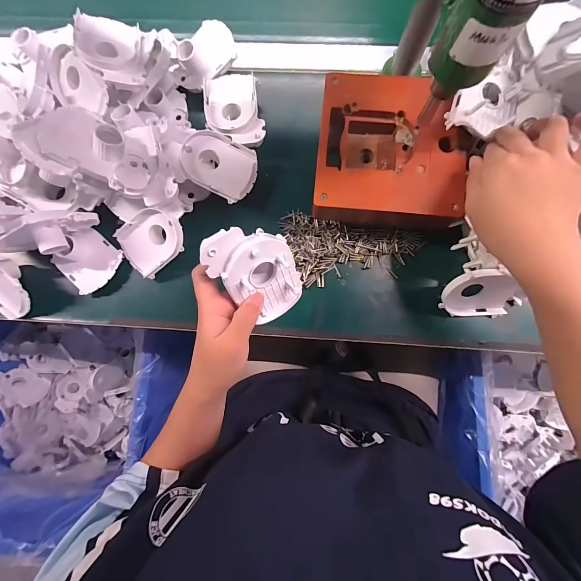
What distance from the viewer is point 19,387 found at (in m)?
0.649

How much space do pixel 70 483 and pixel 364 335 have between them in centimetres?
62.7

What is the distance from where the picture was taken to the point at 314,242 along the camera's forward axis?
0.372 meters

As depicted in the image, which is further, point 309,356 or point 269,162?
point 309,356

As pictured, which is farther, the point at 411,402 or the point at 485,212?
the point at 411,402

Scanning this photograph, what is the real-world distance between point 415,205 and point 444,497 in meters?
0.254

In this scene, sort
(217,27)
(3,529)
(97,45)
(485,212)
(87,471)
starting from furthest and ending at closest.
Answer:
1. (87,471)
2. (3,529)
3. (217,27)
4. (97,45)
5. (485,212)

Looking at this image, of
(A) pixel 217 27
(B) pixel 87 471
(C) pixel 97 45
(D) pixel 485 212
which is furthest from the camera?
(B) pixel 87 471

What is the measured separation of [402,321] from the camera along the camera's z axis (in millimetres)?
362

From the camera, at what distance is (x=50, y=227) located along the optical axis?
330mm

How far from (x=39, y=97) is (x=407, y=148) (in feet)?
1.380

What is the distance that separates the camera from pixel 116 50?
343 mm

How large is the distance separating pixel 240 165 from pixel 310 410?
0.307 meters

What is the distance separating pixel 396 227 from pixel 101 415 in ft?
2.543

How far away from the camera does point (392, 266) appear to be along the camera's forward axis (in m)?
0.369

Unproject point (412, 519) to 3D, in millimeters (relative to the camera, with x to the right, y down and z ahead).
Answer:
(85, 158, 212)

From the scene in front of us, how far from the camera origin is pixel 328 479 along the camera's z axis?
240mm

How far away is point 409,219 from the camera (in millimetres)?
365

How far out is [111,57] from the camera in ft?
1.090

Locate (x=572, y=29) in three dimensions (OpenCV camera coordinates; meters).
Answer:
(0.246, -0.228, 0.261)

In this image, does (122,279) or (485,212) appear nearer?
(485,212)

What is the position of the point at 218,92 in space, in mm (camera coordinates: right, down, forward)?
(-89, -245, 372)

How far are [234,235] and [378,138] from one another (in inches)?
8.74
